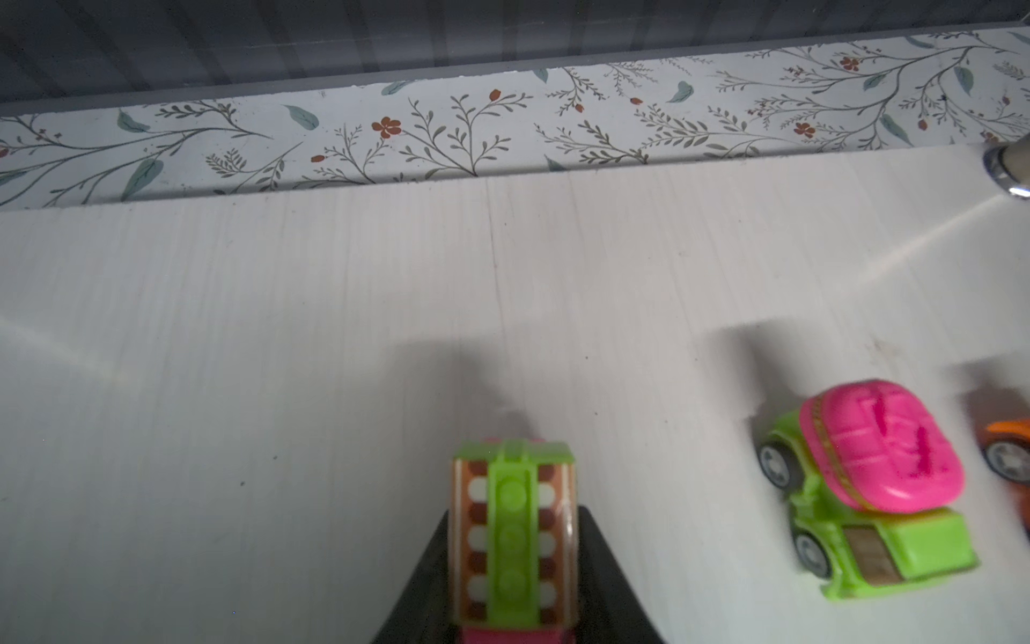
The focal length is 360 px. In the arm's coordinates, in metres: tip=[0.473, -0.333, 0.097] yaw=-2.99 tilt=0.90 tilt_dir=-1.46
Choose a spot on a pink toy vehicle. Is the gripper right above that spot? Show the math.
Pink toy vehicle: at (513, 524)
Where the gripper would land: (512, 531)
Gap right in the image ~ -0.002 m
Gap up in the image ~ 0.003 m
Image right, in the arm's axes = (cos(yaw), sin(yaw)) = (cos(-2.99), sin(-2.99)) = (-0.989, -0.151)
Image up, in the arm's axes = (-sin(yaw), cos(yaw)) = (0.151, -0.989)
Move = gap right * image right + gap up * image up = -0.002 * (-0.989, -0.151) + 0.003 * (0.151, -0.989) = (0.002, -0.003) m
Goal = tip + move = (0.473, -0.333) + (0.002, -0.003) = (0.475, -0.336) m
Length of the move = sqrt(0.002**2 + (-0.003)**2) = 0.004 m
Lined up (within 0.02 m)? 0.004 < 0.02, so yes
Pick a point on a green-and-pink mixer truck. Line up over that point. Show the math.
Green-and-pink mixer truck: at (869, 502)
Where the gripper would land: (512, 531)
Gap right in the image ~ 0.086 m
Gap up in the image ~ 0.005 m
Image right, in the arm's axes = (cos(yaw), sin(yaw)) = (cos(-2.99), sin(-2.99)) = (-0.989, -0.151)
Image up, in the arm's axes = (-sin(yaw), cos(yaw)) = (0.151, -0.989)
Move = gap right * image right + gap up * image up = 0.086 * (-0.989, -0.151) + 0.005 * (0.151, -0.989) = (-0.084, -0.018) m
Goal = tip + move = (0.473, -0.333) + (-0.084, -0.018) = (0.389, -0.351) m
Length of the move = sqrt((-0.084)**2 + (-0.018)**2) = 0.086 m
Lined up before moving (within 0.02 m)? 0.086 >= 0.02, so no
